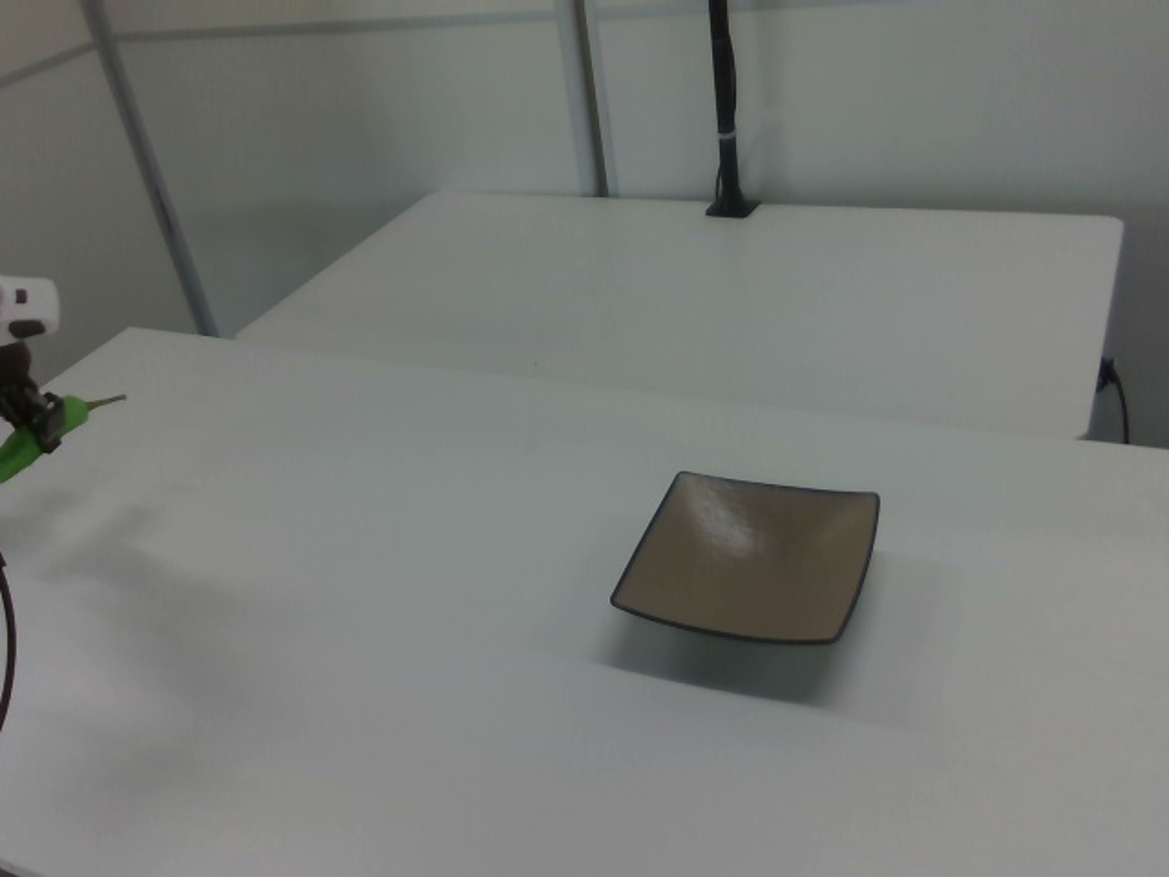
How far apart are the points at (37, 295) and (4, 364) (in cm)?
8.2
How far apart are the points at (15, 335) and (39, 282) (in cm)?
6.5
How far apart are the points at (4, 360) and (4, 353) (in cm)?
0.9
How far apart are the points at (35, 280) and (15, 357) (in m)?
0.083
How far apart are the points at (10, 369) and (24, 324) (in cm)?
6.9
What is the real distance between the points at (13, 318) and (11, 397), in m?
0.123
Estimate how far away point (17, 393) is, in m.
1.180
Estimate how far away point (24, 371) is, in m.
1.175
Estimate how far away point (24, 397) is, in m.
1.183
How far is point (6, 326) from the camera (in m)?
1.109
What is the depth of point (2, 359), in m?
1.143
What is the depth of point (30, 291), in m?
1.135
